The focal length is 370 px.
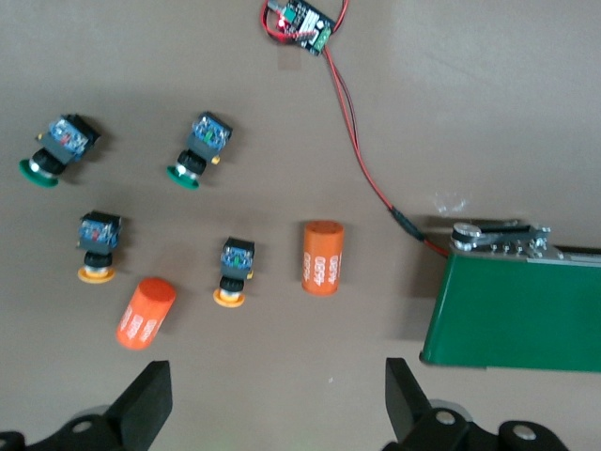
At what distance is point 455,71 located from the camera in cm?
37.5

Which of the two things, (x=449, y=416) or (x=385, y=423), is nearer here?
(x=449, y=416)

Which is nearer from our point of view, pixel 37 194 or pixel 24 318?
pixel 37 194

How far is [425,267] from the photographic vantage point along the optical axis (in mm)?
466

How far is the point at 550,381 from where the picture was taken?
55.1 cm

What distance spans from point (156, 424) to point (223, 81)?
330 millimetres

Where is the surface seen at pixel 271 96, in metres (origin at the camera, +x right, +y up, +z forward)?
(-0.033, 0.140, 0.380)

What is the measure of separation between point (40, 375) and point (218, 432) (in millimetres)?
274

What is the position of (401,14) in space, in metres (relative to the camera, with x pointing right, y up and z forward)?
(0.096, 0.210, 0.353)

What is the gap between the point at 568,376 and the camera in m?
0.548

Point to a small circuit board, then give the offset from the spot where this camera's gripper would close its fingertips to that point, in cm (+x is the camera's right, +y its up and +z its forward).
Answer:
[300, 24], offset (0.8, 25.8, 18.1)

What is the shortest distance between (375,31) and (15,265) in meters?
0.503

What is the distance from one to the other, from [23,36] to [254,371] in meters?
0.477

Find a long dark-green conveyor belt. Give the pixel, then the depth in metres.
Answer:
(516, 310), 0.414 metres

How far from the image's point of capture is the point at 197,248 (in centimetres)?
45.0

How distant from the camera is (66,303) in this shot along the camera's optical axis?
0.474 metres

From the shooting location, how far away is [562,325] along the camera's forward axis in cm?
42.3

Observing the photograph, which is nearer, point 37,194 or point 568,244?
point 37,194

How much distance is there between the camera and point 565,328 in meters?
0.425
